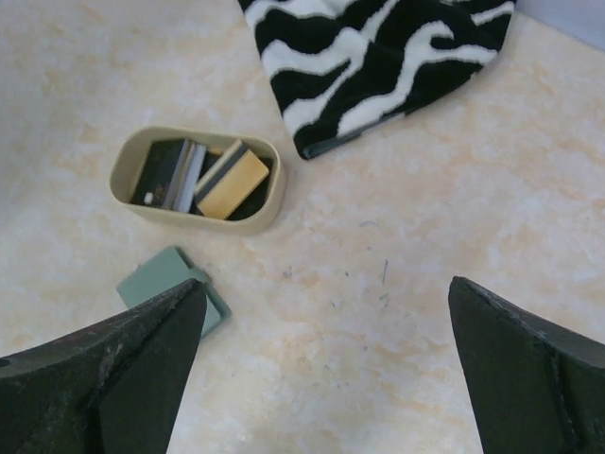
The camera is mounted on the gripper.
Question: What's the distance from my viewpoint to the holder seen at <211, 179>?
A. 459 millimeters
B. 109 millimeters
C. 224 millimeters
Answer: A.

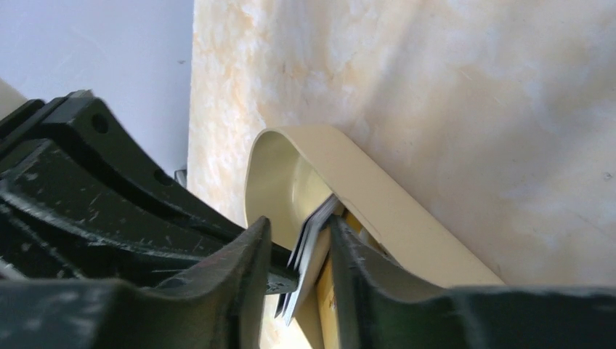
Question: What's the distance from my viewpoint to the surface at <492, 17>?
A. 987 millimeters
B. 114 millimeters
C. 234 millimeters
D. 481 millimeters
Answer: B.

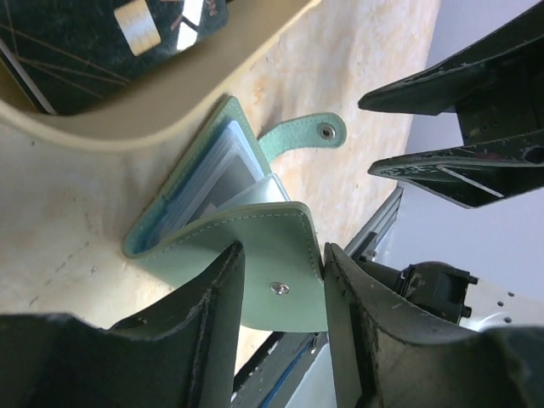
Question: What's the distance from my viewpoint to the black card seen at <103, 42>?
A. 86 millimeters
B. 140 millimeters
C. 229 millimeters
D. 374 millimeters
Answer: A.

